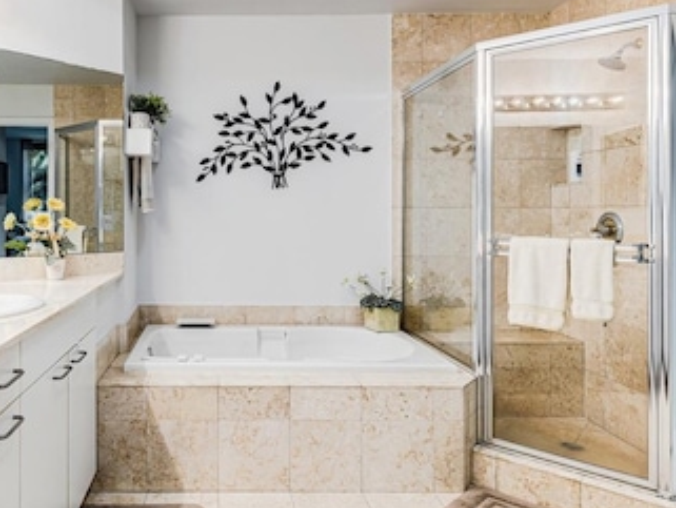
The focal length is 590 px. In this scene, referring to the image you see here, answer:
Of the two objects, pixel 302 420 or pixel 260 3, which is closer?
pixel 302 420

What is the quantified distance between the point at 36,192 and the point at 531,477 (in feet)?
7.58

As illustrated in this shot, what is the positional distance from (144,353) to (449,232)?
158 cm

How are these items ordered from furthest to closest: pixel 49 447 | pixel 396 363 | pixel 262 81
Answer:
pixel 262 81 → pixel 396 363 → pixel 49 447

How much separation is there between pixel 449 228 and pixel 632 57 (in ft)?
3.37

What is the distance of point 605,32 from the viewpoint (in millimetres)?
2438

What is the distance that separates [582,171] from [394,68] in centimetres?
124

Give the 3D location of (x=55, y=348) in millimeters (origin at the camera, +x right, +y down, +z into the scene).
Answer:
(-873, 296, 1707)

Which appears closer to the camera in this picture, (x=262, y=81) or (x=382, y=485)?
(x=382, y=485)

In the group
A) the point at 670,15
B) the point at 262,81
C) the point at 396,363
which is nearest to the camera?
the point at 670,15

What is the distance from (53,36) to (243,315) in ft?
5.80

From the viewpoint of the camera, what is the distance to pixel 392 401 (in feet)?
8.39

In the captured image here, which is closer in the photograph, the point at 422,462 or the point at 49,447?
the point at 49,447

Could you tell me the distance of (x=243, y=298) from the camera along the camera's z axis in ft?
10.9

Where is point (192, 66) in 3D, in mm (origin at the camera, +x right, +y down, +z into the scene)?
(-825, -1062, 3171)

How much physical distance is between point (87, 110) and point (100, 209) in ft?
1.52

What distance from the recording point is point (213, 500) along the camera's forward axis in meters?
2.38

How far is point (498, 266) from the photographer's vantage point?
8.95 feet

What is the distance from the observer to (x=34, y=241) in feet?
7.74

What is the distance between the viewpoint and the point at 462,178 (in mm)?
2890

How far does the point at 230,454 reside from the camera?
8.02 ft

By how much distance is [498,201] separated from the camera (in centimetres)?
271

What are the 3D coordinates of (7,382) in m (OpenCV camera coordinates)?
(-0.79, 0.31, 1.30)
